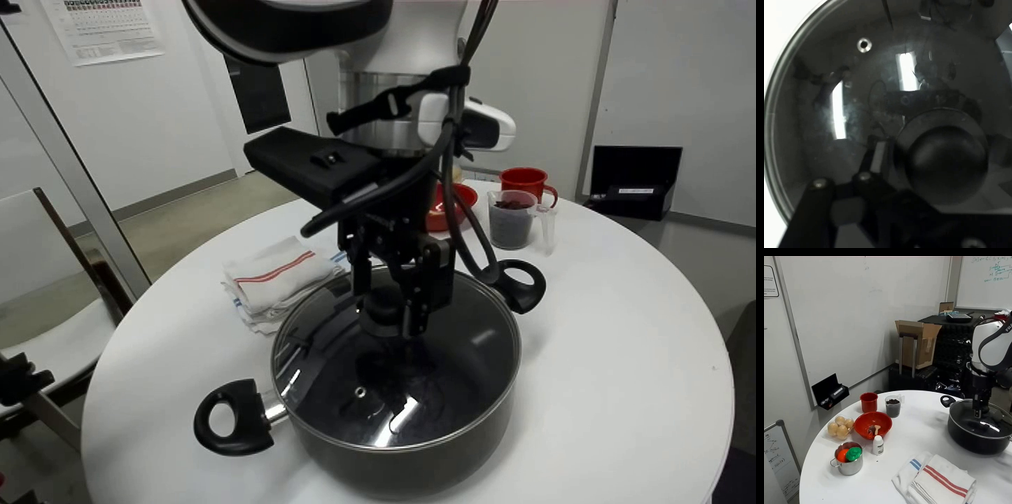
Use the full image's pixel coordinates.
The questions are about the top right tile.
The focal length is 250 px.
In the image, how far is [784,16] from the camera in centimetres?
28.6

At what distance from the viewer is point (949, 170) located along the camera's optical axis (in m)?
0.147

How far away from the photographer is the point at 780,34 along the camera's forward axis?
11.39 inches

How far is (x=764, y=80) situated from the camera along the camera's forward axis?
0.987 ft

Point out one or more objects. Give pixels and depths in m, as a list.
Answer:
- dark round knob (948,166): 0.147 m

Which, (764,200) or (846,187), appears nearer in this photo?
(846,187)

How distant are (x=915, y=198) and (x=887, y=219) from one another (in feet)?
0.046

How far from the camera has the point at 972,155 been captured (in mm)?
145

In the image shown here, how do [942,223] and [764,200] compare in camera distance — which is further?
[764,200]

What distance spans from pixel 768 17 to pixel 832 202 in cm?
26.4

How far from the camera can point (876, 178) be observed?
4.55 inches

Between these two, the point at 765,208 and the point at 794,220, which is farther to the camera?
the point at 765,208

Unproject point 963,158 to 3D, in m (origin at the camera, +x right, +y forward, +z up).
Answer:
(0.044, 0.146, -0.020)

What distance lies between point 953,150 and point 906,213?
6.9cm

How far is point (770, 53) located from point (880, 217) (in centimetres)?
26.0

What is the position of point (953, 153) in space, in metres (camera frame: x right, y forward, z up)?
(0.039, 0.146, -0.017)

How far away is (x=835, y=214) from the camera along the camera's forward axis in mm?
98

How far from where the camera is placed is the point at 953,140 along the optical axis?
146mm
